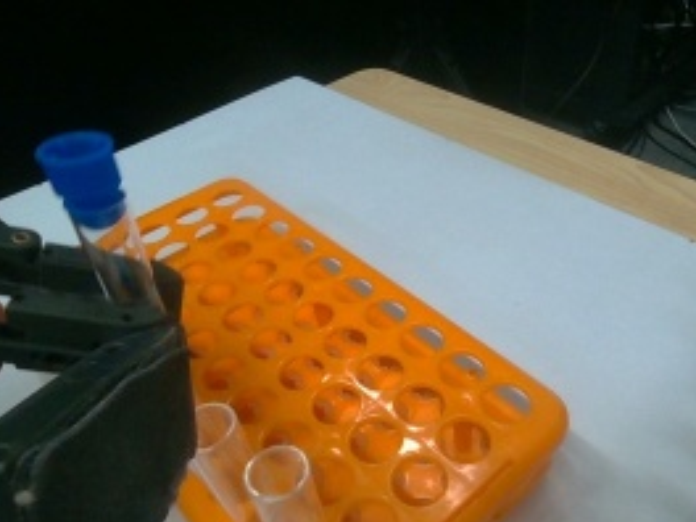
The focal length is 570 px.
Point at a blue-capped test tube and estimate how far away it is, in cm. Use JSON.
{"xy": [75, 156], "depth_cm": 13.0}
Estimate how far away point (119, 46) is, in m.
0.91
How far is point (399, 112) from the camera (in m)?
0.53
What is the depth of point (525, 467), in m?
0.20
